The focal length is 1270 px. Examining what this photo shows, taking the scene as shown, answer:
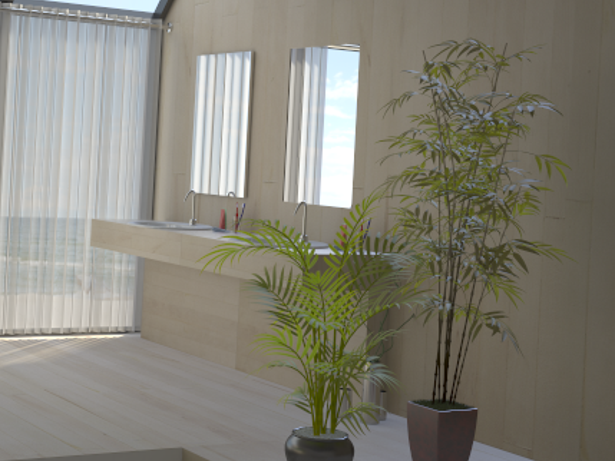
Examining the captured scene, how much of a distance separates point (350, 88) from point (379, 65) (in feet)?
0.87

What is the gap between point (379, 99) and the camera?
646 centimetres

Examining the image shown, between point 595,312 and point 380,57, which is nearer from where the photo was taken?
point 595,312

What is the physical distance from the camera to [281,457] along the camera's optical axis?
5273 mm

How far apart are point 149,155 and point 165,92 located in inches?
17.2

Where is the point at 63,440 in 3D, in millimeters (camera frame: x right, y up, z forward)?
(-1017, -874, 5290)

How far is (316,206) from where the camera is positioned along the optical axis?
22.7ft

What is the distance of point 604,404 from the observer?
17.2ft

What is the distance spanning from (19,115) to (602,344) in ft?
13.5

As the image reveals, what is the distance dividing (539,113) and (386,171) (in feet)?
3.55

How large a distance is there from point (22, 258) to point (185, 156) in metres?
1.22

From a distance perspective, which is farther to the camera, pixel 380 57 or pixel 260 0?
pixel 260 0

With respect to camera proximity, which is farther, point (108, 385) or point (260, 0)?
point (260, 0)

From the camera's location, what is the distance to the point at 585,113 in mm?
5323

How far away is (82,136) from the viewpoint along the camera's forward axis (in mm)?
8090

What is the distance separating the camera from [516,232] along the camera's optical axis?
5.65 m

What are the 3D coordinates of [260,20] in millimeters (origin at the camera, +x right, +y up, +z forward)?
(-278, 1236, 7409)

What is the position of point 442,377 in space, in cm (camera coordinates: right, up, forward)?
(62, -68, 605)

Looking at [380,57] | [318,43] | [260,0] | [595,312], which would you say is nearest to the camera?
[595,312]

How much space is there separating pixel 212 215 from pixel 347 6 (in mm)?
1767

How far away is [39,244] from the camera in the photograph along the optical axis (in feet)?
26.2

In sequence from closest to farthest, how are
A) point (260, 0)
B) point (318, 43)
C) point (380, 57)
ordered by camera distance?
point (380, 57), point (318, 43), point (260, 0)

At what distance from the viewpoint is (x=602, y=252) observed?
525 cm
